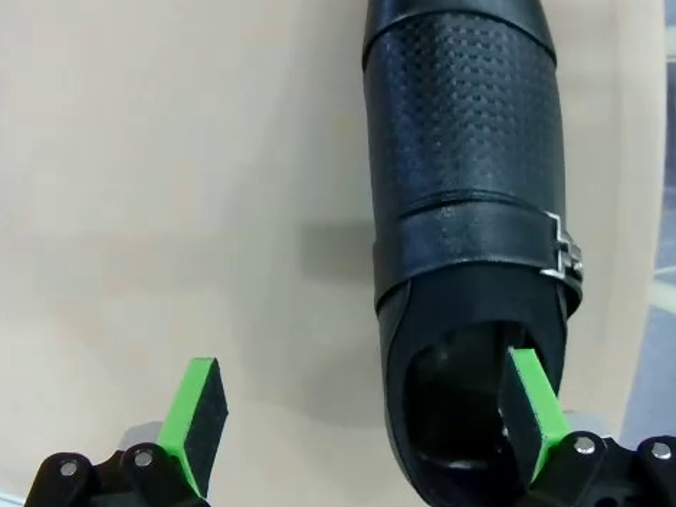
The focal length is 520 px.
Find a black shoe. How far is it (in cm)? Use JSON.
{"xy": [478, 267], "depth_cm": 15.9}
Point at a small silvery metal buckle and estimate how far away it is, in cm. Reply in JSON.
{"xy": [567, 250], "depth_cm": 17.3}
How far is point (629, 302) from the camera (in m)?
0.259
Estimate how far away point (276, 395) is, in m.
0.277
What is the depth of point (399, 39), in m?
0.187
